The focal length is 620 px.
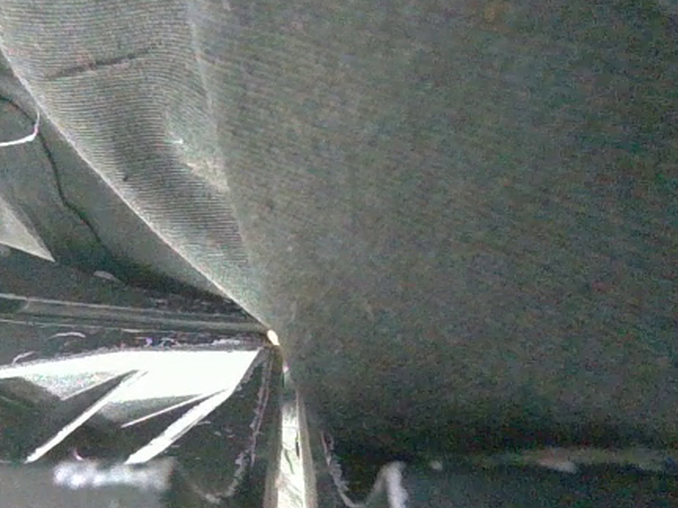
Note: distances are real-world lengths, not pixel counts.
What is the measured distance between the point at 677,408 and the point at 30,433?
0.557 ft

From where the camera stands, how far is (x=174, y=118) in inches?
3.16

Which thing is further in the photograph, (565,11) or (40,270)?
(40,270)

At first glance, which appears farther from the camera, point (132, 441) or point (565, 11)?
point (132, 441)

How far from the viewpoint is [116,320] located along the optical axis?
0.150 metres

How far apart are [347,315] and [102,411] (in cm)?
14.5

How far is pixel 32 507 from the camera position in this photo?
1.23 inches

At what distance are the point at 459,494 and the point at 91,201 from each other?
5.66 inches

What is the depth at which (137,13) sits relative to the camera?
7.2cm

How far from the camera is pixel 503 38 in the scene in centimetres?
3.5

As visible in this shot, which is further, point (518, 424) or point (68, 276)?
point (68, 276)

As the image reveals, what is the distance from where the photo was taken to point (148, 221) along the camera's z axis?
9.6cm

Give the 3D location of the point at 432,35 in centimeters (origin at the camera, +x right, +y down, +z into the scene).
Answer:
(0.5, -1.3, 3.7)

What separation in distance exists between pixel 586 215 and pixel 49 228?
0.572ft

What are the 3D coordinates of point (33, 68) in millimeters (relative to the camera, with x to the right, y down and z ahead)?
(-43, -26, 84)

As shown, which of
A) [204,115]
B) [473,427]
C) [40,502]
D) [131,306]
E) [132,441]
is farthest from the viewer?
[132,441]

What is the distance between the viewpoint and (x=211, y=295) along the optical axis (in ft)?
0.526

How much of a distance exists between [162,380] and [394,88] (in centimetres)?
13.8

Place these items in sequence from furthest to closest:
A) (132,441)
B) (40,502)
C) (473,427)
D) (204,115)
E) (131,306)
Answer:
(132,441), (131,306), (204,115), (473,427), (40,502)

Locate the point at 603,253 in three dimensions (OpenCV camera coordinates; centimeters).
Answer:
(1.6, 0.0, 3.7)

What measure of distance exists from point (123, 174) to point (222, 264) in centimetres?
2.0

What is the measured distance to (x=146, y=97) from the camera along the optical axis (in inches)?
3.16

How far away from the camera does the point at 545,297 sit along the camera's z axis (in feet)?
0.135
